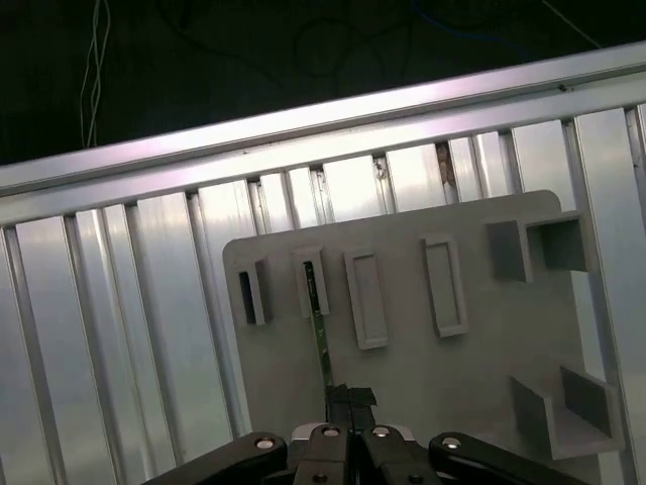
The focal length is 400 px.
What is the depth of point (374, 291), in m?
0.23
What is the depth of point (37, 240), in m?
0.25
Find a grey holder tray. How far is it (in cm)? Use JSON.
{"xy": [447, 302], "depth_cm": 23.3}
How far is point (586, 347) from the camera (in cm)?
24.8
